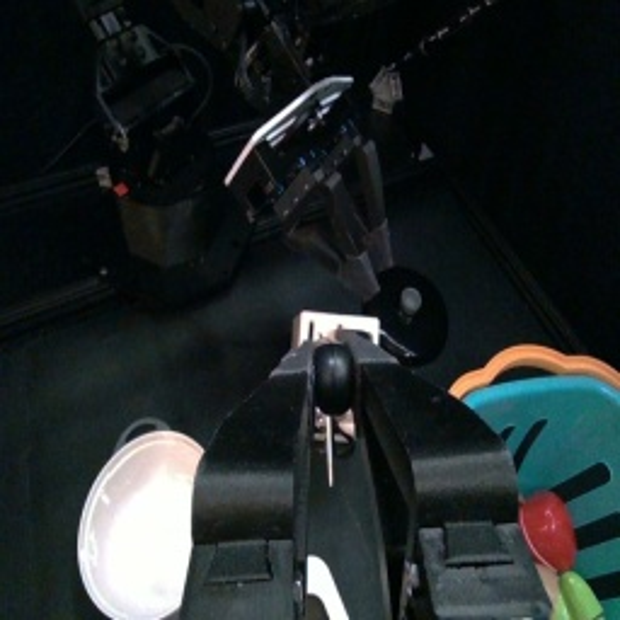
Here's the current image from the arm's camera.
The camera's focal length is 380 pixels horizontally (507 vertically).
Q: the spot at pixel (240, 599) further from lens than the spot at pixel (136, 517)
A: no
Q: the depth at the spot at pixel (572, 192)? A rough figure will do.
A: It's about 504 mm away.
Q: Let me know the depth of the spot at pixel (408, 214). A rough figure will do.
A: It's about 665 mm away.
